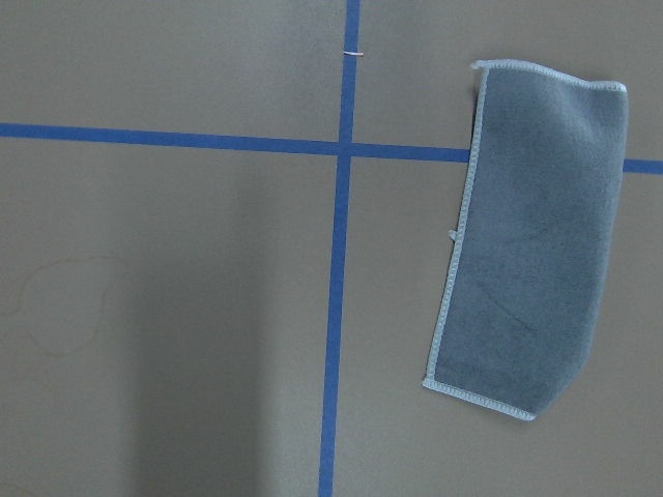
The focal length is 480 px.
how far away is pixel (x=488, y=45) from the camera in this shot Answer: The camera is separated from pixel (x=488, y=45) by 35.9 centimetres.
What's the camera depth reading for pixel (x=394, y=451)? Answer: In this image, the depth of pixel (x=394, y=451) is roughly 34.5 centimetres.
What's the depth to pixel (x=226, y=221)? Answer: From the lens, pixel (x=226, y=221) is about 35.0 centimetres away.
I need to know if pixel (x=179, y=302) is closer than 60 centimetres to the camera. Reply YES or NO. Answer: YES
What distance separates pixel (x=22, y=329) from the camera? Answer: From where the picture was taken, pixel (x=22, y=329) is about 34.4 centimetres away.
